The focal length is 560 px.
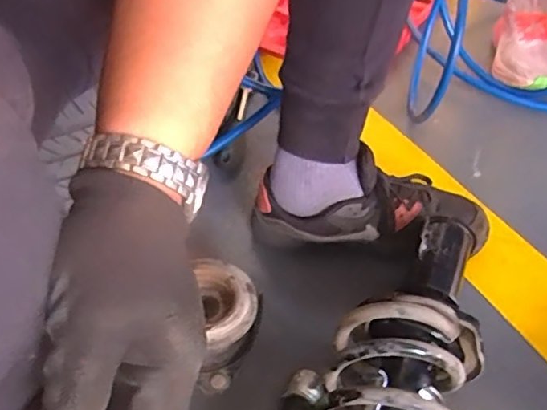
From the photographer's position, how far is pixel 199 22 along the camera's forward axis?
29.8cm

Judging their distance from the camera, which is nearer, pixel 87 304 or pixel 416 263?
pixel 87 304

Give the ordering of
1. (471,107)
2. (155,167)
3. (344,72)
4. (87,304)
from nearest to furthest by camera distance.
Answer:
(87,304)
(155,167)
(344,72)
(471,107)

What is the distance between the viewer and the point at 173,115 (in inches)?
11.25

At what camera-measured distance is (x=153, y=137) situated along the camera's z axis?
284 mm

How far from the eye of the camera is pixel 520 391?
54.3 cm

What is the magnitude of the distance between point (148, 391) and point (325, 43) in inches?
14.15

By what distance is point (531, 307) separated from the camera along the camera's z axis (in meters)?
0.599

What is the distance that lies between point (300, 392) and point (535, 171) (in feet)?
1.604

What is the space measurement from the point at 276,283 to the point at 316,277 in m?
0.046

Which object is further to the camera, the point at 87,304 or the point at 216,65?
the point at 216,65

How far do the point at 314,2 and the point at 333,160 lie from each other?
0.162m

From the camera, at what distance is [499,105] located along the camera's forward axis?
87.0cm

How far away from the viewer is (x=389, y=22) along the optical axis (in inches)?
19.95

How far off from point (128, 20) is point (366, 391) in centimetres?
30.3

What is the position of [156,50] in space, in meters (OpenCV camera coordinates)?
(-0.059, -0.078, 0.290)

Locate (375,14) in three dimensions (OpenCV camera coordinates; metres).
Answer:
(0.091, -0.169, 0.494)

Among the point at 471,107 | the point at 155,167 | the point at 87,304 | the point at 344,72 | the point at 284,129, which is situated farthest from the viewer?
the point at 471,107

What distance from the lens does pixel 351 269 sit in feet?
2.108

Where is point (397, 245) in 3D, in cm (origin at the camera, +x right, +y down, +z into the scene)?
(14.2, 4.6, 63.0)

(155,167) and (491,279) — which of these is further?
(491,279)

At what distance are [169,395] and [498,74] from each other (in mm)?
843

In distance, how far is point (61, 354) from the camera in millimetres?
234
